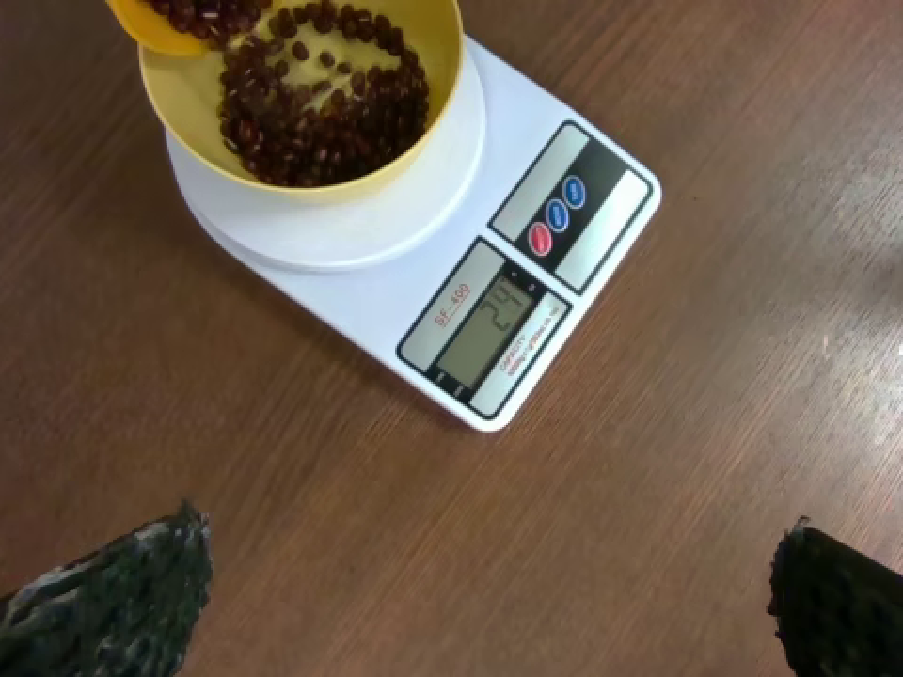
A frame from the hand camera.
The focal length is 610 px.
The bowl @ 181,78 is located 22.3 cm from the end effector's fingertips.
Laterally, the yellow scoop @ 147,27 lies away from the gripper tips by 12.7 cm to the left.
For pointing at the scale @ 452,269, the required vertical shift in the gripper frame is down.
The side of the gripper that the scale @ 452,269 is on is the left.
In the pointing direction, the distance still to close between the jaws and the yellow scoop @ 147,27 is 17.4 cm.
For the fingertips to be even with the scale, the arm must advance 19.8 cm.
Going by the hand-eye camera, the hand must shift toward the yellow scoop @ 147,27 up.
